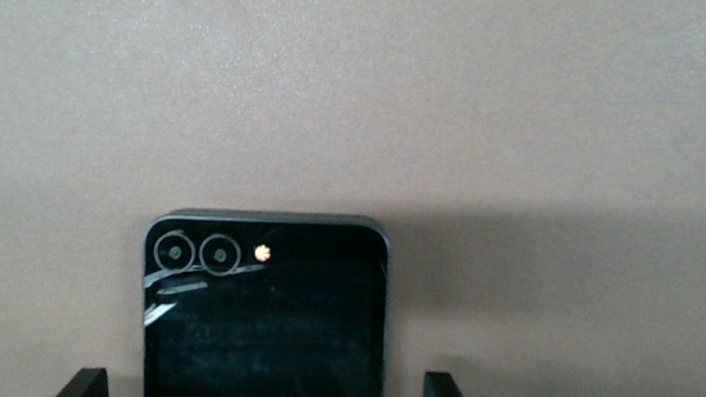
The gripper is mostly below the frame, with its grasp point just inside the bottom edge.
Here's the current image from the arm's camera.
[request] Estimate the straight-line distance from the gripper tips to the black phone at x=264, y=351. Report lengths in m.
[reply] 0.015
